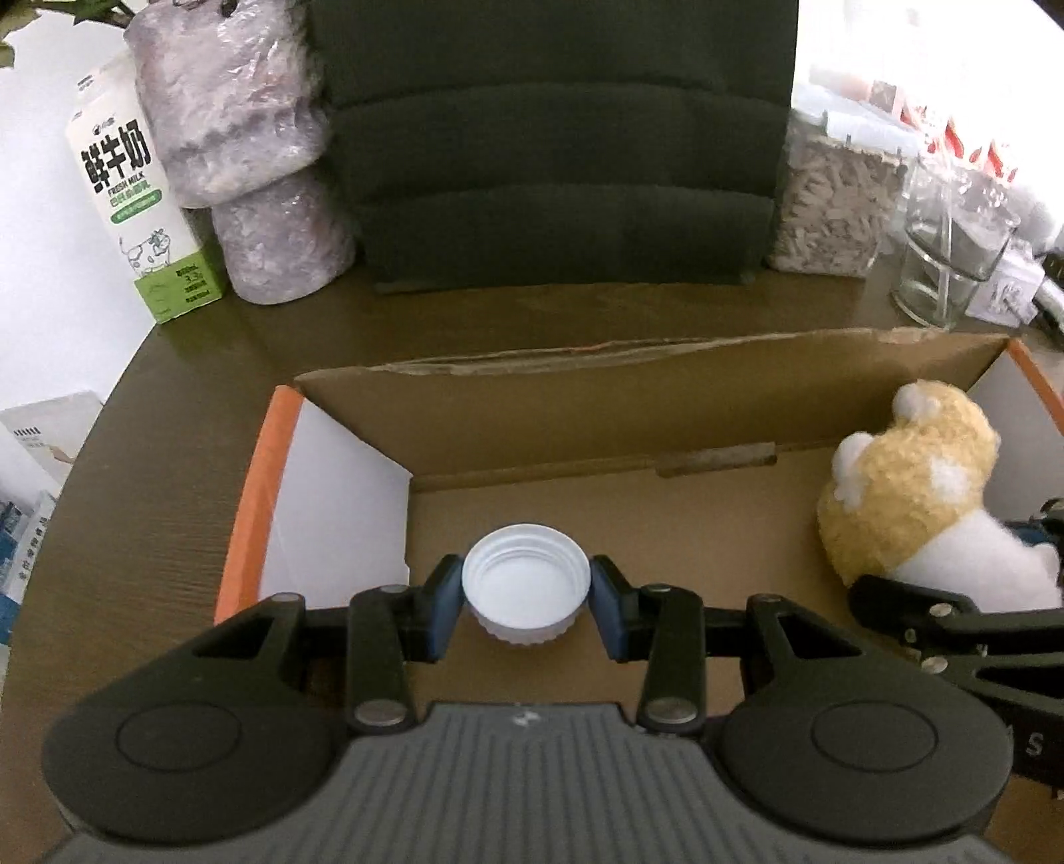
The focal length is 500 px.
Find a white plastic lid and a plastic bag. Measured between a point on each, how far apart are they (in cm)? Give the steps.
White plastic lid: at (526, 577), depth ≈ 14.1 cm
Plastic bag: at (227, 91), depth ≈ 18.6 cm
Difference in the image plane ≈ 29.2 cm
Depth difference = 18.6 - 14.1 = 4.5 cm
Straight-line distance = √(difference in the image plane² + depth difference²) = √(29.2² + 4.5²) = 29.5 cm
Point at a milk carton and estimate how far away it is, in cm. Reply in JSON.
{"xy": [179, 274], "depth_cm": 30.6}
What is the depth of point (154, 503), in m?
0.220
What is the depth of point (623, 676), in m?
0.158
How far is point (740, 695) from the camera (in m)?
0.146
